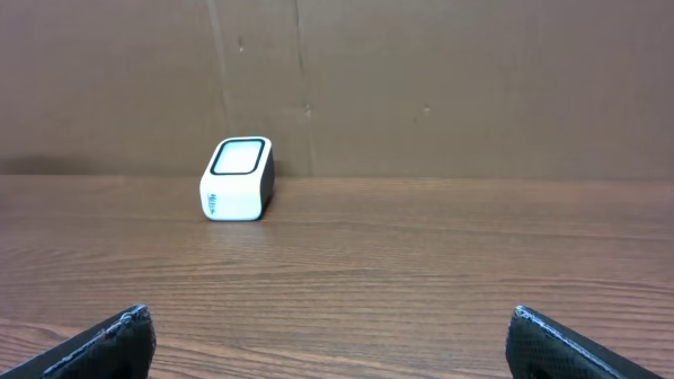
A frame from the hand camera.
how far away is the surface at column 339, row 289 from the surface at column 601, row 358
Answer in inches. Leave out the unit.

12.8

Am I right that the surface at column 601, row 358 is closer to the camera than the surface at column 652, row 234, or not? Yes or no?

yes

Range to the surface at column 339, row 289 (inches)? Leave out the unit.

15.0

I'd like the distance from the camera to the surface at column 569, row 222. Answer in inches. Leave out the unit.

18.4

